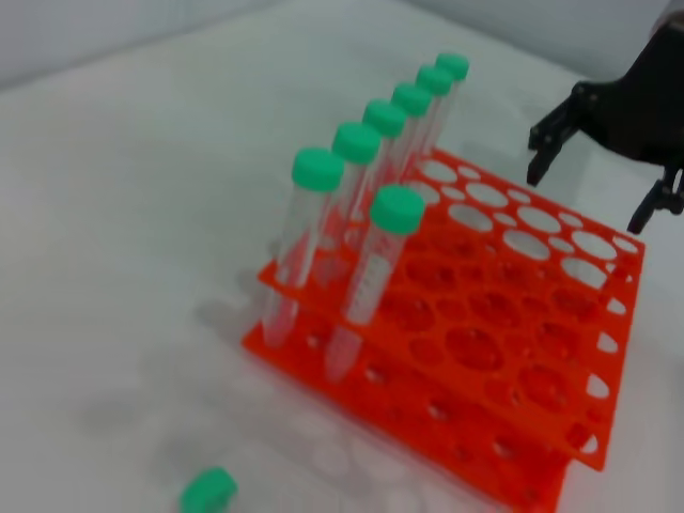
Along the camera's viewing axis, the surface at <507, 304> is 33.5 cm out.
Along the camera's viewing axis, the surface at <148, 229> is 38.8 cm out.
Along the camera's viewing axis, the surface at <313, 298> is 30.0 cm out.
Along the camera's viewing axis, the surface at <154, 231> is 38.8 cm out.
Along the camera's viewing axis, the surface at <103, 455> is 27.1 cm out.
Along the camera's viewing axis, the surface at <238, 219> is 41.9 cm out.
